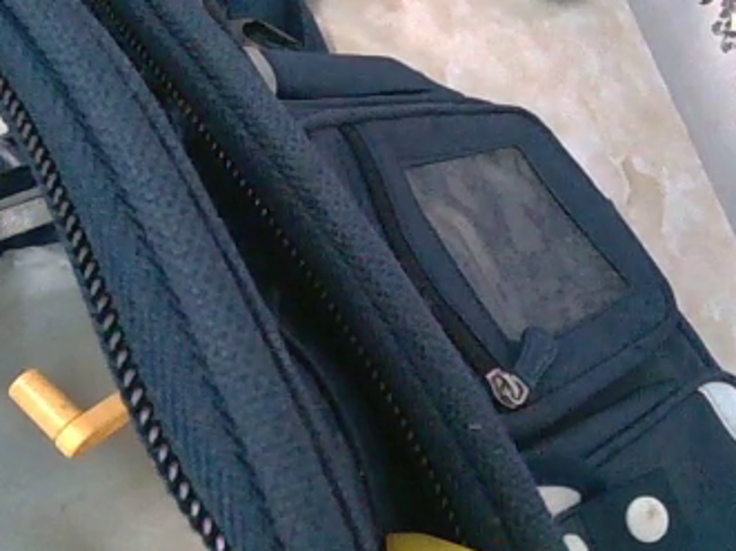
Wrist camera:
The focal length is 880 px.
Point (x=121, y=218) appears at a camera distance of 7.0 cm.
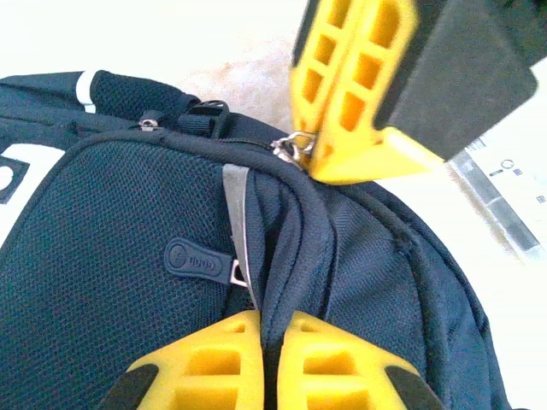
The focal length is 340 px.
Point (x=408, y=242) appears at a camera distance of 11.4 cm.
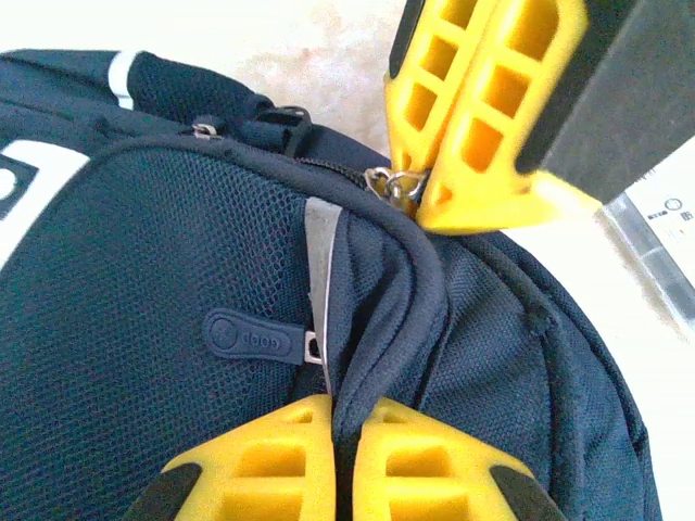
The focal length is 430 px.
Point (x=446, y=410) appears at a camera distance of 9.5 cm.
